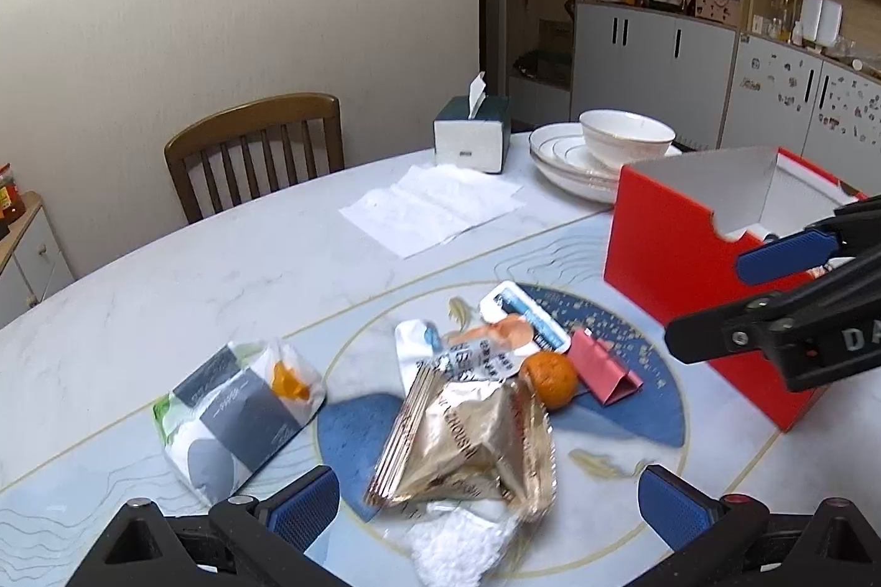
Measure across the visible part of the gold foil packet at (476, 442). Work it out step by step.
Real span ≈ 9.0 cm
Edges: (390, 434), (552, 450)
Span in the image = √((552 − 390)² + (450 − 434)²) = 163 px
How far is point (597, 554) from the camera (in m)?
0.23
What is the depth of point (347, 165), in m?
1.20
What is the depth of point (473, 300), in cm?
37.7
